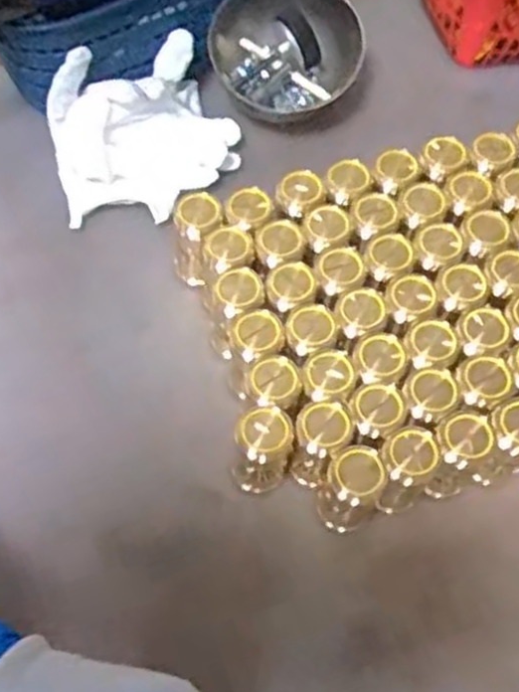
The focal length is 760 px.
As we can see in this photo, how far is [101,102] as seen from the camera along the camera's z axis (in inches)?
21.90

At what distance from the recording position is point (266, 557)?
454 mm

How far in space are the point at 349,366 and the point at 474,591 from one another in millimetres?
152

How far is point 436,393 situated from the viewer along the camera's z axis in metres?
0.433

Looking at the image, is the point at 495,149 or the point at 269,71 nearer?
the point at 495,149

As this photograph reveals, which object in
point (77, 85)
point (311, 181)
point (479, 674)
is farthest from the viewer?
point (77, 85)

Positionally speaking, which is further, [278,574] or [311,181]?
[311,181]

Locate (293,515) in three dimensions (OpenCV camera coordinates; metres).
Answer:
(0.021, 0.103, 0.459)

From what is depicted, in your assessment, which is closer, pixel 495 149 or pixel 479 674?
pixel 479 674

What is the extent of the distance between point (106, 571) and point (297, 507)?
0.122 m

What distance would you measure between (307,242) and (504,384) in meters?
0.145

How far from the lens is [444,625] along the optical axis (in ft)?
1.423

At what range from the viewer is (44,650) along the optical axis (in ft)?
0.938

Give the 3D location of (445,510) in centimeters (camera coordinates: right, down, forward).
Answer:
(11.3, 10.0, 46.3)

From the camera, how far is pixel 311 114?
0.599 metres

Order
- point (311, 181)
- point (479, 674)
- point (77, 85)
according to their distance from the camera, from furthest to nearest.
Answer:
point (77, 85) → point (311, 181) → point (479, 674)

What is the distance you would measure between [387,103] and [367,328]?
0.251m

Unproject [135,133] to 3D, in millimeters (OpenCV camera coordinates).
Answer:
(-89, -150, 556)

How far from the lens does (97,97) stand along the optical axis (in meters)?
0.556

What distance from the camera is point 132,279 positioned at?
1.779ft

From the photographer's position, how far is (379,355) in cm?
44.5

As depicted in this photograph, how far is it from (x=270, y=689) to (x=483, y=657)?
4.78 inches

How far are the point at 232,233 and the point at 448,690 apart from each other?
0.293 m
